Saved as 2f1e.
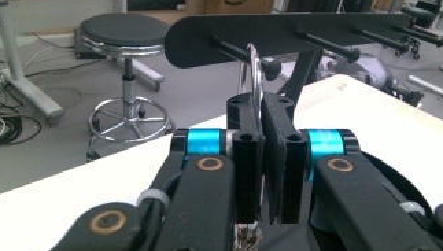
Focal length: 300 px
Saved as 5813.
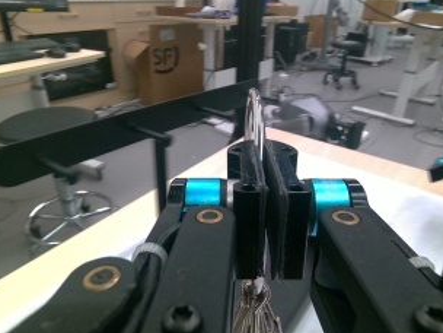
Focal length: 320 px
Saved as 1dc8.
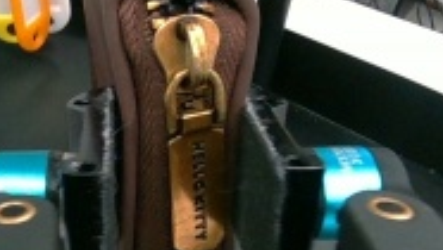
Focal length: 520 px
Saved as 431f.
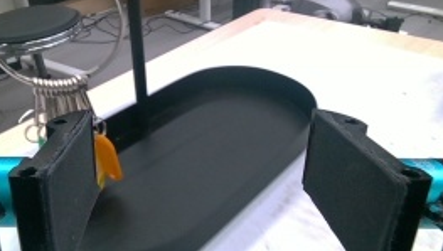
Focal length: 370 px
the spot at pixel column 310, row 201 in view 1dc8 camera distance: 0.08 m.
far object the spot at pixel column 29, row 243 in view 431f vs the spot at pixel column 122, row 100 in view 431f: The spot at pixel column 122, row 100 in view 431f.
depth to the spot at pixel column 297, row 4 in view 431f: 2.05 m.
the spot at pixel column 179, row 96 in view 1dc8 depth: 0.10 m.
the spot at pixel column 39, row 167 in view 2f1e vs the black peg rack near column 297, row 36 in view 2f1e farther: The spot at pixel column 39, row 167 in view 2f1e.
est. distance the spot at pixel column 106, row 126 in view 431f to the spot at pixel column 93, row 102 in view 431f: 0.13 m.
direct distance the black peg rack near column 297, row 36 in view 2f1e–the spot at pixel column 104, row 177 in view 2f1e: 0.25 m.
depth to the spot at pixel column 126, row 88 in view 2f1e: 1.15 m.
